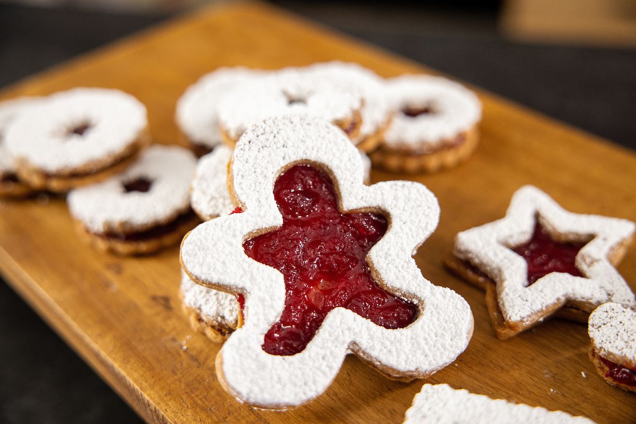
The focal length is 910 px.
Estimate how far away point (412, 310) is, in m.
0.276
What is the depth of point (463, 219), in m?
0.339
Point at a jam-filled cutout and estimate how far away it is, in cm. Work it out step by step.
Location: (321, 262)
Edge pixels: (295, 166), (333, 308)
Apparent size = √((333 − 295)² + (308 − 166)²) = 147 px
Real size ≈ 4.5 cm
Distance from the camera = focal length × real size / apparent size = 910 × 4.5 / 147 = 27.9 cm
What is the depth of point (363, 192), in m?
0.287
